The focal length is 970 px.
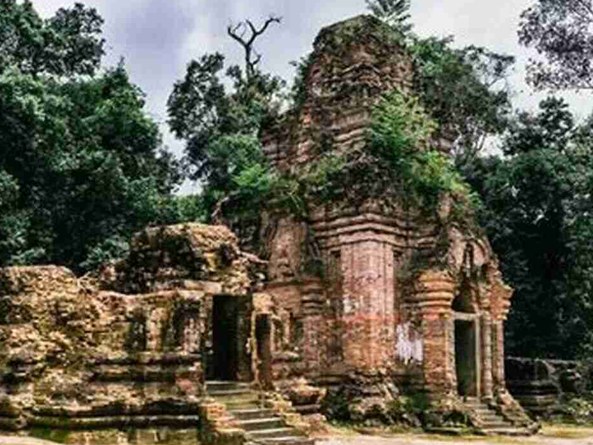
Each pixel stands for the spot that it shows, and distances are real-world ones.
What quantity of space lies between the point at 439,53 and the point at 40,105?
16964 millimetres

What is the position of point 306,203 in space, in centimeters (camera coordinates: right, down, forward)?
(21, -43, 2180)

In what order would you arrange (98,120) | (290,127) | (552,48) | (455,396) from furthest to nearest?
(98,120)
(552,48)
(290,127)
(455,396)

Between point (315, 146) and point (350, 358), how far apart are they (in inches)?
213

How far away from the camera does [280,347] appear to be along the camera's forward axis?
17.3 m

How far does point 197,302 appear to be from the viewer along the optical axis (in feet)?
49.4

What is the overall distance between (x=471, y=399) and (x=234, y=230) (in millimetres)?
6636

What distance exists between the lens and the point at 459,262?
2128 cm

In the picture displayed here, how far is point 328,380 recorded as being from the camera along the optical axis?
20646 millimetres

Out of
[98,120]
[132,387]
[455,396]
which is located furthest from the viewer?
[98,120]

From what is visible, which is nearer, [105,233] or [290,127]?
[290,127]

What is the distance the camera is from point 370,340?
20.2 meters

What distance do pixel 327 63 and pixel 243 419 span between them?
1113 cm

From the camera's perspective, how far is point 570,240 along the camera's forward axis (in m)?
32.9

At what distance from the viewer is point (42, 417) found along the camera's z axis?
1403 centimetres

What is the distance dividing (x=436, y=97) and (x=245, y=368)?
17.9 metres

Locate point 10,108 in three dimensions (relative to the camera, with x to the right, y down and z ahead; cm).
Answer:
(-859, -342, 2886)

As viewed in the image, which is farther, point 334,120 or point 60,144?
point 60,144

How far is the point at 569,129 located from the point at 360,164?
65.8ft

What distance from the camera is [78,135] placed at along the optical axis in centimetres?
3345

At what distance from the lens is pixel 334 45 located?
23.2m

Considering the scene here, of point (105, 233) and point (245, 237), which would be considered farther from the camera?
point (105, 233)

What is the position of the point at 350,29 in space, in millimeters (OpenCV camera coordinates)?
(1284, -4551, 22925)
